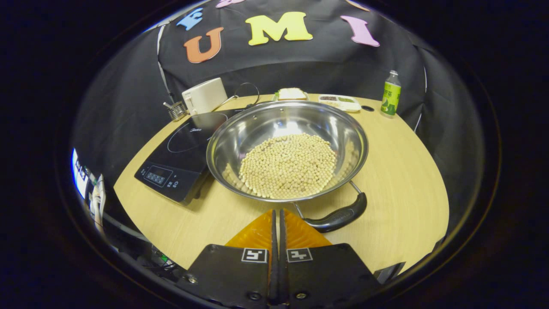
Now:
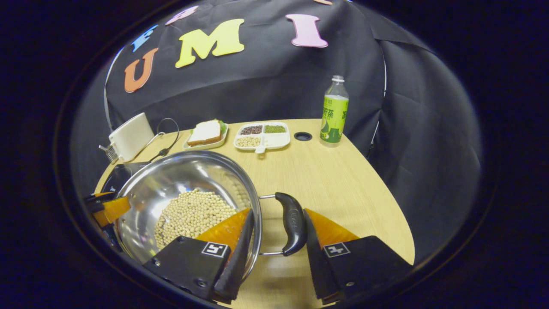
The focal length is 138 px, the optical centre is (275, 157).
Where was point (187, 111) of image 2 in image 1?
[261, 81]
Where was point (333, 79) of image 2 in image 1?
[391, 72]
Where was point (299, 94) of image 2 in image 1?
[359, 79]
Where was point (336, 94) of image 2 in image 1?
[392, 82]
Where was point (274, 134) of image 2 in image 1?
[347, 102]
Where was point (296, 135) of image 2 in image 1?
[362, 107]
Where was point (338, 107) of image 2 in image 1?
[394, 91]
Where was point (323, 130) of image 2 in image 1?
[383, 105]
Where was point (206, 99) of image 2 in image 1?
[281, 73]
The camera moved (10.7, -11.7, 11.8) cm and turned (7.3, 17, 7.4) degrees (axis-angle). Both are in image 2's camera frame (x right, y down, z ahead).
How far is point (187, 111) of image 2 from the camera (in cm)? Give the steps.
In image 1: (261, 81)
Lens distortion: too large to triangulate
Depth by eye ≈ 56.0 cm
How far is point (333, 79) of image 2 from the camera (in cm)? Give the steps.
In image 1: (391, 72)
Lens distortion: too large to triangulate
Depth by eye ≈ 25.2 cm
